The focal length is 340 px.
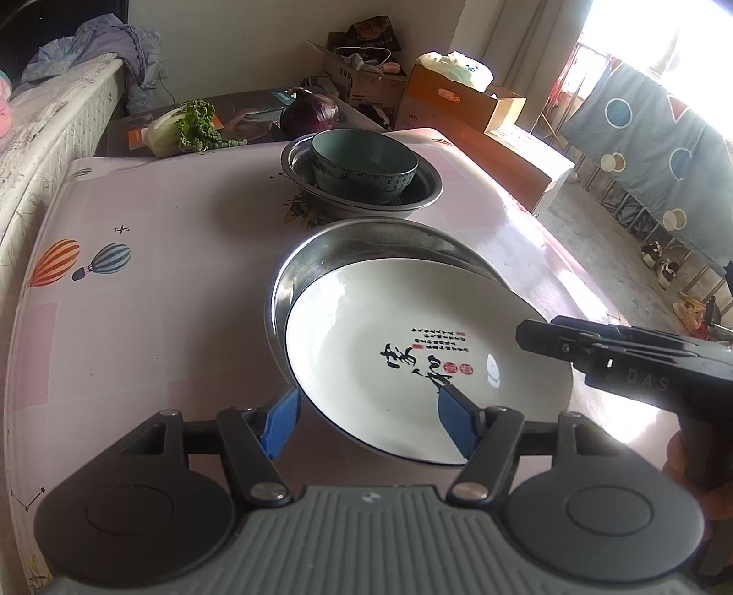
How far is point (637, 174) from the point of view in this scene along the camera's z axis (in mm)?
1583

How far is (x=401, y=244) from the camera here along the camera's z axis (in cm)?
28.7

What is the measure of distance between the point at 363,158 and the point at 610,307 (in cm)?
36.2

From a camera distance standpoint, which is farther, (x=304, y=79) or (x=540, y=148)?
(x=304, y=79)

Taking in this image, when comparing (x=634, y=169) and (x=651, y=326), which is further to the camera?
(x=634, y=169)

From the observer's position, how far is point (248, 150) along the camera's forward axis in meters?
0.392

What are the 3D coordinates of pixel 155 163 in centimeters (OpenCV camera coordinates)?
(-27.4, -19.0, 34.4)

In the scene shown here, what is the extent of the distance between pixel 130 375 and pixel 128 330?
1.55 inches

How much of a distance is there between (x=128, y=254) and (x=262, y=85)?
1.646m

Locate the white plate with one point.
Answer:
[426, 362]

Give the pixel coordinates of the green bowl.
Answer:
(364,165)

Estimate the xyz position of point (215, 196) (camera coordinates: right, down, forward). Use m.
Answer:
(-0.164, -0.123, 0.322)

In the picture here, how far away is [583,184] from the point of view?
2040 mm

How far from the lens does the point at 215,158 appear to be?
1.209 ft

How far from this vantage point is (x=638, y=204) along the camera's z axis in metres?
1.686

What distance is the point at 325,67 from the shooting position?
4.668ft

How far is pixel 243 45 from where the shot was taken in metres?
1.194

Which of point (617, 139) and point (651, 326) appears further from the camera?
point (617, 139)

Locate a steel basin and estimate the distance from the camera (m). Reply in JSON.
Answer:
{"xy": [431, 188], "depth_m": 0.334}

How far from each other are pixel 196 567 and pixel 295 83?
6.373 ft

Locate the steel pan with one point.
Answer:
(321, 266)
